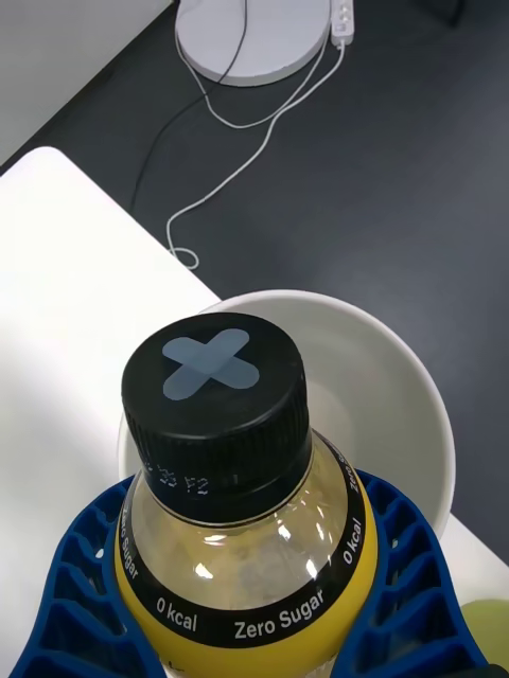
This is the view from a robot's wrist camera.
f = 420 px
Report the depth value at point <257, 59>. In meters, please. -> 1.489
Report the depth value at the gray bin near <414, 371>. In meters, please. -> 0.264
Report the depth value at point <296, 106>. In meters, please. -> 1.473
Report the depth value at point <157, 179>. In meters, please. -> 1.473
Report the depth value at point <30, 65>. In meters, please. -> 1.382
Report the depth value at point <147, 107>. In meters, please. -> 1.556
